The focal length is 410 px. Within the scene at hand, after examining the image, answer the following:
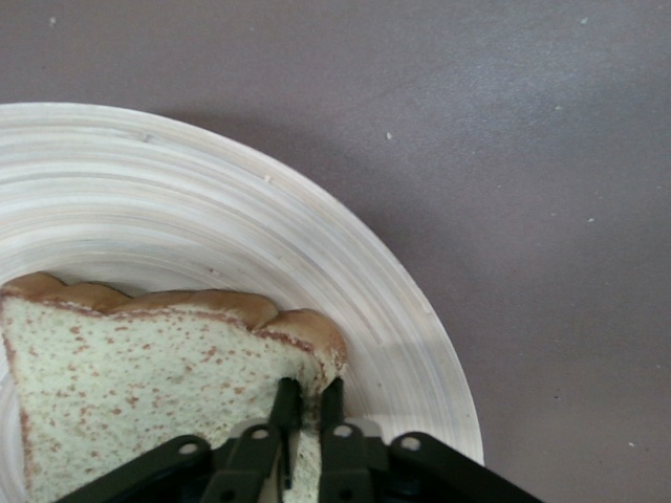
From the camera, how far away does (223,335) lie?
0.148 metres

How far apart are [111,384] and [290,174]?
0.350ft

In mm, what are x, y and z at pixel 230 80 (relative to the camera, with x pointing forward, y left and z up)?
(164, 44, 70)

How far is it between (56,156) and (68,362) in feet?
0.251

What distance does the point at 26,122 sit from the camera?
5.02 inches

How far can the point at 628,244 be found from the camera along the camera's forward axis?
0.171m

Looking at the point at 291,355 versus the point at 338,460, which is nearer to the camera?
the point at 338,460

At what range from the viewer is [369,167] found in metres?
0.169

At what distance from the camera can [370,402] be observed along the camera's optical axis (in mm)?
162

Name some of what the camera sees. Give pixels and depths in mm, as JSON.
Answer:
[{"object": "bread", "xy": [136, 389], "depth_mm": 155}, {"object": "plate", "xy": [241, 231], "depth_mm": 145}]

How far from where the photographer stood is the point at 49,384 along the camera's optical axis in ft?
0.510

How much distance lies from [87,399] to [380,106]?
164 millimetres

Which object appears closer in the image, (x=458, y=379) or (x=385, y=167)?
(x=458, y=379)

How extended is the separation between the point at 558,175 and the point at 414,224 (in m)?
0.063

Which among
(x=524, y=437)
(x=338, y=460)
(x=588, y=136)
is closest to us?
(x=338, y=460)

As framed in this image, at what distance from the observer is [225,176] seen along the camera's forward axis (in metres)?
0.134

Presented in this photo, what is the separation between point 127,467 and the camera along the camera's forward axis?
101 mm

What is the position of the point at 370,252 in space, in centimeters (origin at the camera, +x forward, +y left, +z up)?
(13.7, -1.1, 0.0)
